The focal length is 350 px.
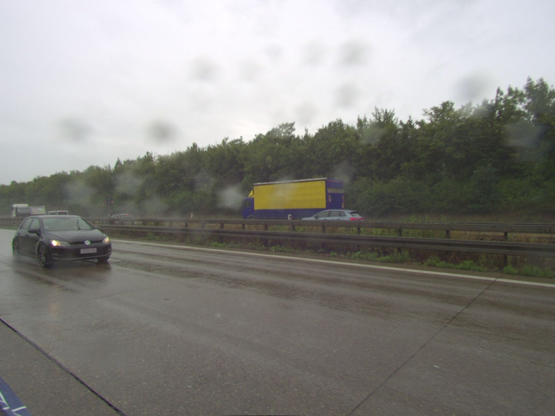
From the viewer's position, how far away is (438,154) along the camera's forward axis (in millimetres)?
35297

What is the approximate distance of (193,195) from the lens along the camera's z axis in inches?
2276

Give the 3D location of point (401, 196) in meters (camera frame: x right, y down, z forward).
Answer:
(12.04, -1.06, 34.14)

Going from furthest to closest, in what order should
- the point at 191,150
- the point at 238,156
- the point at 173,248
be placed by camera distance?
the point at 191,150
the point at 238,156
the point at 173,248

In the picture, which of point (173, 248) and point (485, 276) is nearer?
point (485, 276)

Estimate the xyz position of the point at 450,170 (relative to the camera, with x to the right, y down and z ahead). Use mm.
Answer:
(17103, -3630, 35073)

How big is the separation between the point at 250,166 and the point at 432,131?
2608cm

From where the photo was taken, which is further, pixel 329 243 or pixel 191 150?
pixel 191 150

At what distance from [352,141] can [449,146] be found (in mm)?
10638

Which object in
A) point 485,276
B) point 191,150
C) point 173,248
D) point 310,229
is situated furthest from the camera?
point 191,150

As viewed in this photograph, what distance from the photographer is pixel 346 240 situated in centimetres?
1129

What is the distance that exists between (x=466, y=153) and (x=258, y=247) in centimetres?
2972

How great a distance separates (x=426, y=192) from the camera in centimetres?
3315

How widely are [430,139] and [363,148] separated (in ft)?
22.4

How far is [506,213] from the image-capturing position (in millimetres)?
29796

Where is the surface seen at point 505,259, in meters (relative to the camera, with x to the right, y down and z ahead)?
(6.03, 1.32, 9.43)

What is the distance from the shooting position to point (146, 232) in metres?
18.7

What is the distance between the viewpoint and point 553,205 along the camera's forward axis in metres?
27.9

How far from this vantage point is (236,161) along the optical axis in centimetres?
5279

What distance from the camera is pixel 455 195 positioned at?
102 ft

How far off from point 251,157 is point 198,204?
35.9 ft

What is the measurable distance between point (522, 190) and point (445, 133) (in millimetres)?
7923

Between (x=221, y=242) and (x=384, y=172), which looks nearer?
(x=221, y=242)
